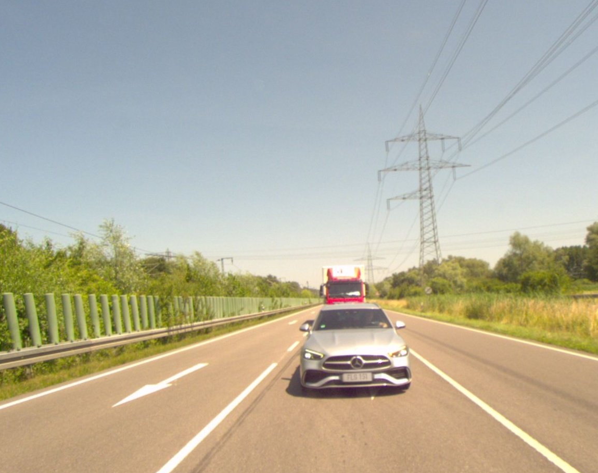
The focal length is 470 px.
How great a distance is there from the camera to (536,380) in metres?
8.31

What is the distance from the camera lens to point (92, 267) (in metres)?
20.2

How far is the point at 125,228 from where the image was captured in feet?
73.9

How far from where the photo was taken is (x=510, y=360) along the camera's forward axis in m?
11.0

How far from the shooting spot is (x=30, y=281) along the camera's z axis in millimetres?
13627

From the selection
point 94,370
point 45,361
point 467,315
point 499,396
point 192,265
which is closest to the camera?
point 499,396

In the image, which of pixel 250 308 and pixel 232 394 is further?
pixel 250 308

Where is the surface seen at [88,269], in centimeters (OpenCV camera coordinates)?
(-826, 143, 2006)

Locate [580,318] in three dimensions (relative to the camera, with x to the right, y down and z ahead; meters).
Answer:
(10.28, 2.92, 15.94)

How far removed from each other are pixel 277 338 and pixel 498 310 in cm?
1209

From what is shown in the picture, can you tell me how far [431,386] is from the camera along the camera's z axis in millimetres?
8253

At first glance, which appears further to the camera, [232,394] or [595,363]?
[595,363]

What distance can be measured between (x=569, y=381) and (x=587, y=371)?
130 centimetres

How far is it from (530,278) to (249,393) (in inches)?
1469

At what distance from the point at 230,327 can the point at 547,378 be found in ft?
70.8

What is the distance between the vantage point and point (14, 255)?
55.3ft

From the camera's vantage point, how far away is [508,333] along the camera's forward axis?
17152 mm

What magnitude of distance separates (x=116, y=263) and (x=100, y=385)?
12586mm

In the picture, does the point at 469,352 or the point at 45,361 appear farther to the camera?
the point at 469,352

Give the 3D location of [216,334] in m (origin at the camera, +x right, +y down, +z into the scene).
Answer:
(-3.96, 4.89, 23.51)

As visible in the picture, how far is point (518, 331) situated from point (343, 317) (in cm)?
1074

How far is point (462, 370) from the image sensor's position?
988 cm

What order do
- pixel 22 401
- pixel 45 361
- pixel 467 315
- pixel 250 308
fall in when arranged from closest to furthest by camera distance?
1. pixel 22 401
2. pixel 45 361
3. pixel 467 315
4. pixel 250 308
